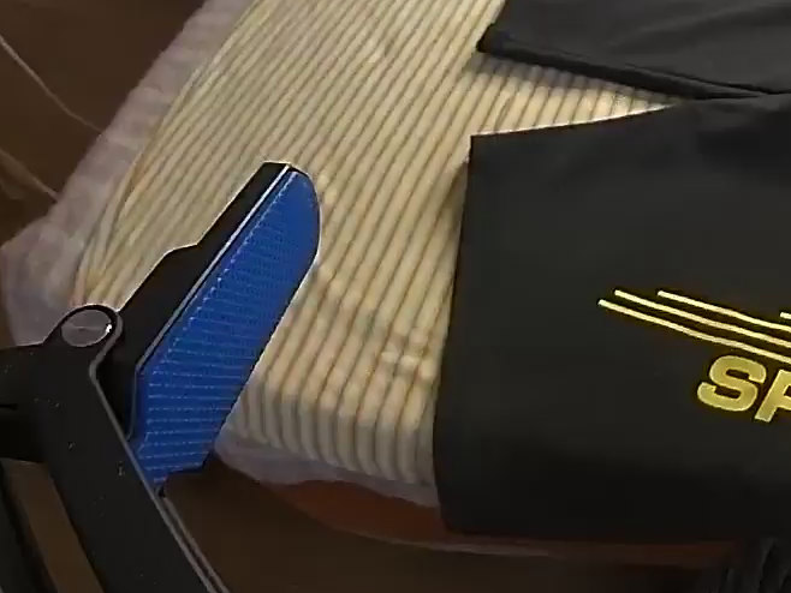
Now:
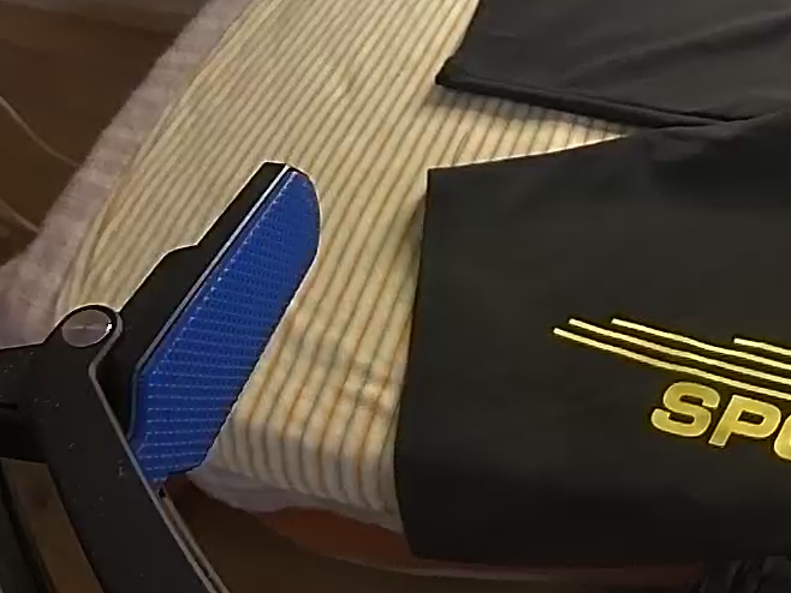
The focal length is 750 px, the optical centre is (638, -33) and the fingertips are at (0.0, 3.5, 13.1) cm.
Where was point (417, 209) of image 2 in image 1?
[459, 175]
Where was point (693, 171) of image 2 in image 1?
[739, 143]
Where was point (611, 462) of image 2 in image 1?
[655, 436]
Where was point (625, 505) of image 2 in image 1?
[670, 481]
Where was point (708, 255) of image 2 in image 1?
[754, 228]
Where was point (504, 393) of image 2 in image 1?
[547, 364]
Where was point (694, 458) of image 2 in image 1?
[739, 433]
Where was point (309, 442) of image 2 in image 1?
[343, 413]
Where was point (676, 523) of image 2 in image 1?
[720, 499]
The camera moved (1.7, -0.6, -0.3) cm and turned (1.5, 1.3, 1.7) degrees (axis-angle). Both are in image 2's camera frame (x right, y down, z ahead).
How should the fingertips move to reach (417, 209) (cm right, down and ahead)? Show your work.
Match in image 1: (459, 175)
Lens distortion: too large to triangulate
Estimated depth ≈ 34.4 cm
Right of the camera ≈ -10.9 cm
Down from the camera ≈ 11.9 cm
From the fingertips = (right, down, depth) - fingertips = (-10.9, 11.9, 34.4) - (0.0, 3.5, 13.1) = (-10.9, 8.4, 21.3) cm
Between the fingers? no
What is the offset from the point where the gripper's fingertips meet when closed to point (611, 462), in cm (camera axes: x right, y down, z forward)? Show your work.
Match in image 1: (655, 436)
Lens distortion: too large to triangulate
Estimated depth ≈ 23.7 cm
Right of the camera ≈ -1.0 cm
Down from the camera ≈ 18.6 cm
From the fingertips = (right, down, depth) - fingertips = (-1.0, 18.6, 23.7) - (0.0, 3.5, 13.1) = (-1.0, 15.1, 10.6) cm
Between the fingers? no
